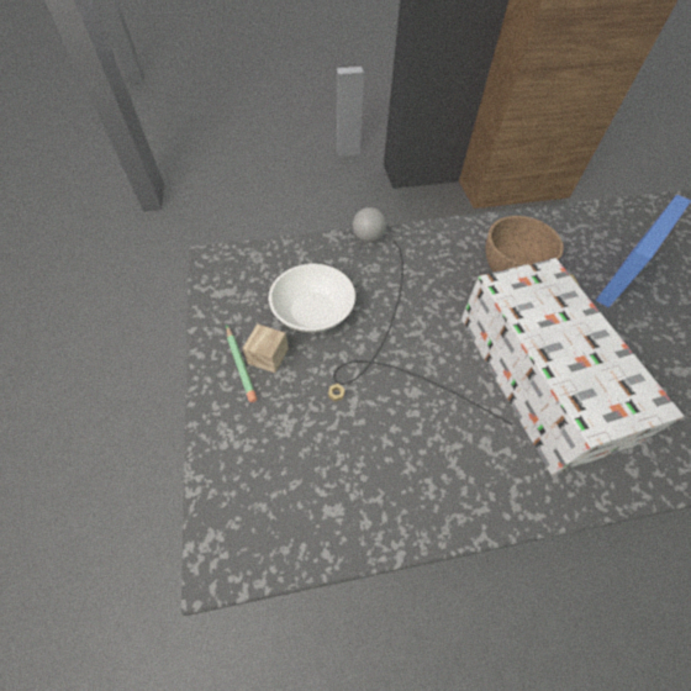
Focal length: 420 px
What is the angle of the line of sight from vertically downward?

33 deg.

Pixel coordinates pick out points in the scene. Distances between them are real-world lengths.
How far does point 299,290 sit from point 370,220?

167 millimetres.

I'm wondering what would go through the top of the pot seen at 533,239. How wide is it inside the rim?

107 millimetres.

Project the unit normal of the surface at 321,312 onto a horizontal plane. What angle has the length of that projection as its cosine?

90 deg.

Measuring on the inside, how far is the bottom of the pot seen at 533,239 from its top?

50 millimetres.

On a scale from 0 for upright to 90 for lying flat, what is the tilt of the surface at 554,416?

0 deg.

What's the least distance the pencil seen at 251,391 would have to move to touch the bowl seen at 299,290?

68 millimetres.

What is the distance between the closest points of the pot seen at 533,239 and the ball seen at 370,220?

165 millimetres.

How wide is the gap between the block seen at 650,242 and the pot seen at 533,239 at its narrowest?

80 millimetres.

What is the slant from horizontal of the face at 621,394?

0 deg.

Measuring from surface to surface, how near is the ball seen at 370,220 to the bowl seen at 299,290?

96 millimetres.

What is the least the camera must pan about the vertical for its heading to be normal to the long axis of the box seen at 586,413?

73 deg.

